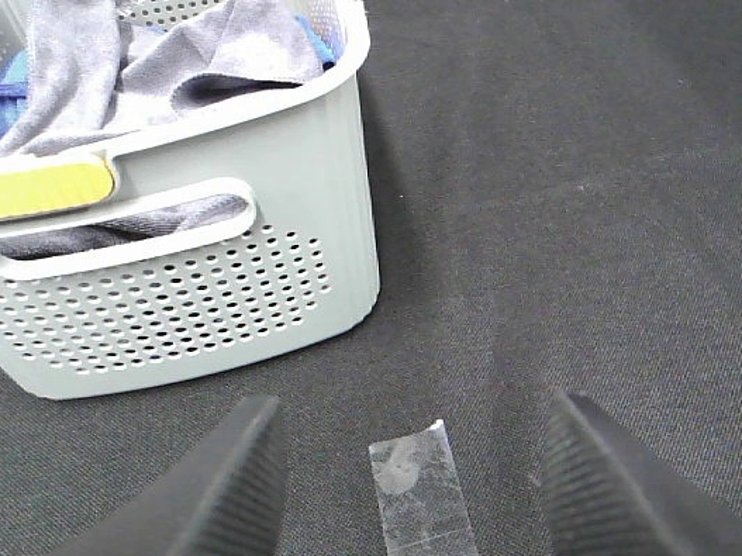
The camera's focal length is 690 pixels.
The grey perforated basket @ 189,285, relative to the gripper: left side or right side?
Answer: Left for the grey perforated basket @ 189,285.
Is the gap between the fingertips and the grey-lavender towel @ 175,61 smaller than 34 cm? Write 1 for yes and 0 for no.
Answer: 0
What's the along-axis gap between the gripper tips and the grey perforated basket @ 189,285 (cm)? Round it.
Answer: Roughly 23 cm ahead of the tips.
